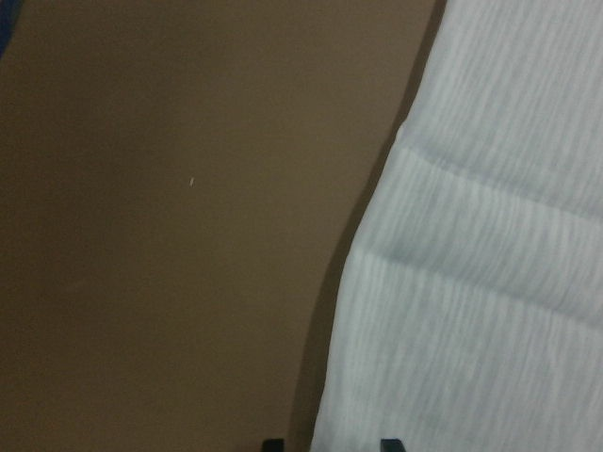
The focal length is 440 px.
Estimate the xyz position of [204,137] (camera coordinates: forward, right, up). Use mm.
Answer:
(169, -37, 35)

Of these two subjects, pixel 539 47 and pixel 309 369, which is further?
pixel 539 47

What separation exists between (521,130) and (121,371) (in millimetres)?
181

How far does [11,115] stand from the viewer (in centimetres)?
16.5

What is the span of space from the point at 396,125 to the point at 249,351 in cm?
10.5

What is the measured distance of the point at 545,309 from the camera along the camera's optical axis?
169mm

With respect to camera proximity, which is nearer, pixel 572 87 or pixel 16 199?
pixel 16 199

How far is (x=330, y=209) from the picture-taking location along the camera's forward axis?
0.557ft

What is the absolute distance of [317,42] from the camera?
17.7 centimetres

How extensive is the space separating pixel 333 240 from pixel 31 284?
0.112 m

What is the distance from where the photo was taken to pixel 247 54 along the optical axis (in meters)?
0.175

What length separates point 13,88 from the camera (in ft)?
0.546

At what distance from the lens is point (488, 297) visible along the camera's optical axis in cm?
16.9

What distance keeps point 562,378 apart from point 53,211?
20.2 cm

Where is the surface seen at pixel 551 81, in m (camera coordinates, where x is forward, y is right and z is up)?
(0.183, 0.104, 0.062)

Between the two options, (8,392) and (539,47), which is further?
(539,47)

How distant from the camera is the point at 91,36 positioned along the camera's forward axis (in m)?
0.171

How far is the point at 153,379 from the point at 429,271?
0.110m

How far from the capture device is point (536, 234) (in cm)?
17.3

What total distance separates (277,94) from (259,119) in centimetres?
1.2

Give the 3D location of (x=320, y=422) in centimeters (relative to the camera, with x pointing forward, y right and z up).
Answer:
(15.7, 0.7, -7.0)
